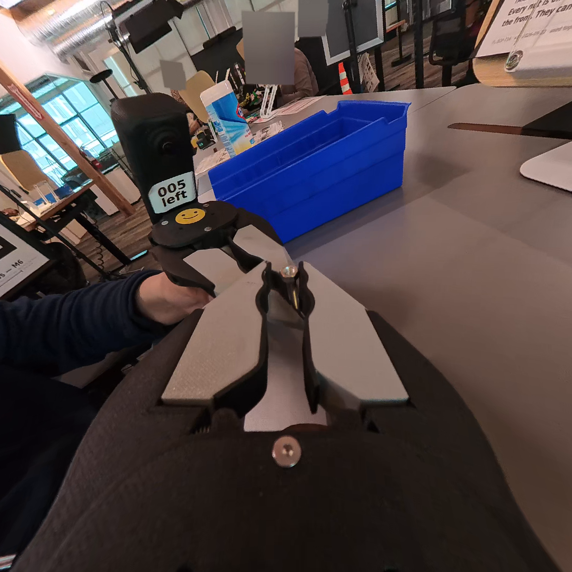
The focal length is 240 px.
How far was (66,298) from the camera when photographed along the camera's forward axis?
363 millimetres

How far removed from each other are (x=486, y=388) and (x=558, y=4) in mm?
288

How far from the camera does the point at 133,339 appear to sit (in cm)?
31.4

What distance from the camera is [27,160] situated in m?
1.748

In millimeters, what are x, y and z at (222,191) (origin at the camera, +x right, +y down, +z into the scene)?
(-127, -190, 483)

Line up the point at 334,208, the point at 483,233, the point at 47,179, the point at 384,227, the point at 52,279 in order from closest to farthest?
the point at 483,233 → the point at 384,227 → the point at 334,208 → the point at 52,279 → the point at 47,179

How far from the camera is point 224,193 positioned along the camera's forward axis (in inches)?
19.11

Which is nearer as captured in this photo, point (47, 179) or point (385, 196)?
point (385, 196)

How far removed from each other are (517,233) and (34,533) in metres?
0.519

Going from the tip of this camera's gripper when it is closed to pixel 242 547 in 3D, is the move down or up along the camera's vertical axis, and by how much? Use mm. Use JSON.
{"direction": "down", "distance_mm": 56}

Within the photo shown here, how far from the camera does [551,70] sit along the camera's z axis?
6.92 inches

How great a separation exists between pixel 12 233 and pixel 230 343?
0.940m

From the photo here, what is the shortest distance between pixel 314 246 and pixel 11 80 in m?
5.402

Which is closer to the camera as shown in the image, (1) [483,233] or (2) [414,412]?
(2) [414,412]

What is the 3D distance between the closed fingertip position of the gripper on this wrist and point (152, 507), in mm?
125

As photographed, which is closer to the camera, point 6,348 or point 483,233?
point 483,233

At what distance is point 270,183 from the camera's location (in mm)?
297

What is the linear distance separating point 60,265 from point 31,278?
4.765 ft

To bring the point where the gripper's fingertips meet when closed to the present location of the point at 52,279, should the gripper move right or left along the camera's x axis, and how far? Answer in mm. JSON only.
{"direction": "left", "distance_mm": 1549}

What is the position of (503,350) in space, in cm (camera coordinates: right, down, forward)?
(15.1, 4.5, 16.6)

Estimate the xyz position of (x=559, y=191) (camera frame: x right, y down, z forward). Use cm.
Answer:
(27.4, -9.5, 24.1)

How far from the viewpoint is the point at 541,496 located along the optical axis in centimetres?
11.8

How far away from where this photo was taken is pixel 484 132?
37.3cm

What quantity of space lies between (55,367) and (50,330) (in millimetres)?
56

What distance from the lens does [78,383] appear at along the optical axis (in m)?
0.432

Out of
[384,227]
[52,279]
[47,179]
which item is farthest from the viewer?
[47,179]

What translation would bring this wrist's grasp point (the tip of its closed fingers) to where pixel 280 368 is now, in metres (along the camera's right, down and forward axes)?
(-0.005, 0.091, 0.071)
